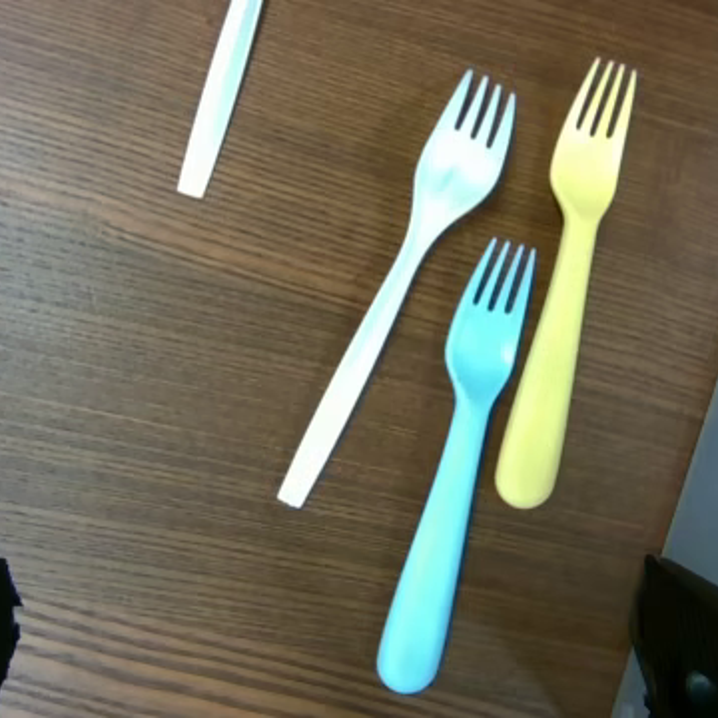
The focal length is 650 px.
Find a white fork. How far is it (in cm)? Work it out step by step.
Location: (465, 152)
Endpoints: (291, 503), (500, 85)
Apparent size = √((500 - 291)² + (503 - 85)²) = 467 px
Real size ≈ 16.6 cm
Depth = focal length · real size / apparent size = 650 · 16.6 / 467 = 23.1 cm
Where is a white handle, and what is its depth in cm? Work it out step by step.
Location: (361, 352)
Endpoints: (287, 504), (418, 241)
Apparent size = √((418 - 287)² + (504 - 241)²) = 294 px
Real size ≈ 10.2 cm
Depth = focal length · real size / apparent size = 650 · 10.2 / 294 = 22.6 cm
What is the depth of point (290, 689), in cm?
22.3
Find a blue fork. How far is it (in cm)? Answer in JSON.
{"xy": [487, 326], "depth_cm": 22.9}
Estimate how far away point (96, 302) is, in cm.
21.7
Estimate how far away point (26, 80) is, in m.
0.216
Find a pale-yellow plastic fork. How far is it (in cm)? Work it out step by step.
Location: (593, 136)
Endpoints: (517, 507), (606, 63)
Apparent size = √((606 - 517)² + (507 - 63)²) = 453 px
Real size ≈ 16.8 cm
Depth = focal length · real size / apparent size = 650 · 16.8 / 453 = 24.1 cm
